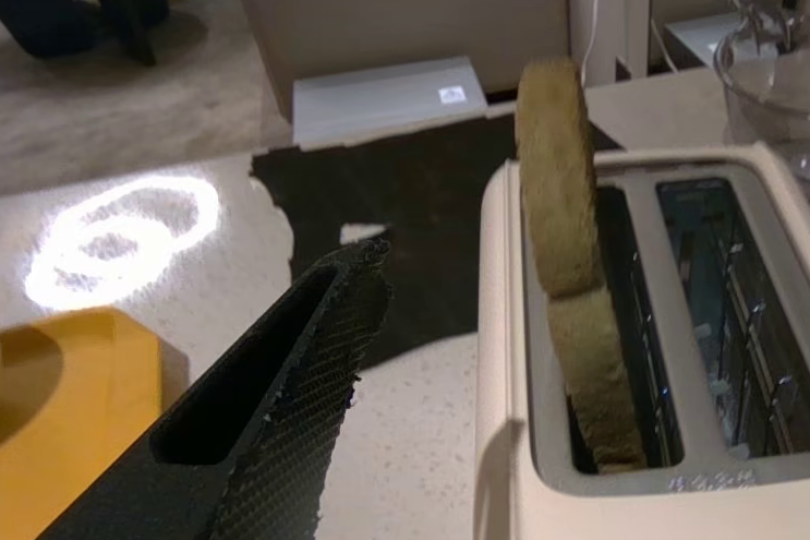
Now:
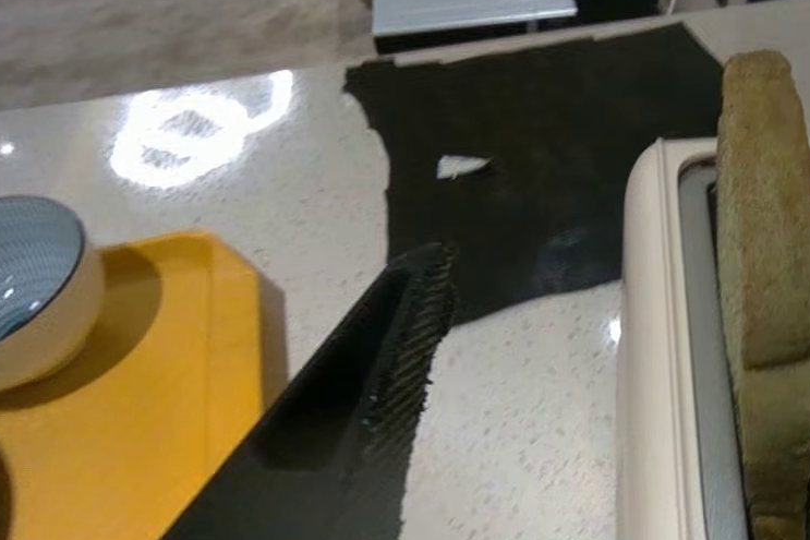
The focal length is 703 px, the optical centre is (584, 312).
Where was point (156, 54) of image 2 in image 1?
[75, 178]
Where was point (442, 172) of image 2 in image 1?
[344, 239]
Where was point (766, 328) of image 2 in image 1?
[551, 254]
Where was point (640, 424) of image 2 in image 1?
[481, 379]
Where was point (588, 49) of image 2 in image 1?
[481, 126]
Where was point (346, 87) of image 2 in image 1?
[252, 173]
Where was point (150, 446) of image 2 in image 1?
[45, 512]
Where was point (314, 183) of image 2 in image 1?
[219, 258]
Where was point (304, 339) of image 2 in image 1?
hidden
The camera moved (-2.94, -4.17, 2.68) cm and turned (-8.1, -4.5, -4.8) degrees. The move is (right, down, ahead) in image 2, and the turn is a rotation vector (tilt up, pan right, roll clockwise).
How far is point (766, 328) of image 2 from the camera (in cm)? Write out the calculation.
Match in image 1: (551, 254)
Lens distortion: small
Corrected for the turn = (551, 254) rotated by (8.1, 4.5, 4.8) degrees = (615, 152)
Disparity in y = 152 − 328 = -176 px
Pixels from centre = 152 − 312 = -160 px
Depth = (focal length × move down − pixels from centre × move ahead) / disparity = (703 × (-4.17) − (-160) × 2.68) / (-176) = (-2931.51 − (-428.8)) / (-176) = -2502.71 / (-176) = 14.2 cm
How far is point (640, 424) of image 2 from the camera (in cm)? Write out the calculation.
Match in image 1: (481, 379)
Lens distortion: small
Corrected for the turn = (481, 379) rotated by (8.1, 4.5, 4.8) degrees = (536, 273)
Disparity in y = 273 − 424 = -151 px
Pixels from centre = 273 − 312 = -39 px
Depth = (focal length × move down − pixels from centre × move ahead) / disparity = (703 × (-4.17) − (-39) × 2.68) / (-151) = (-2931.51 − (-104.52)) / (-151) = -2826.99 / (-151) = 18.7 cm
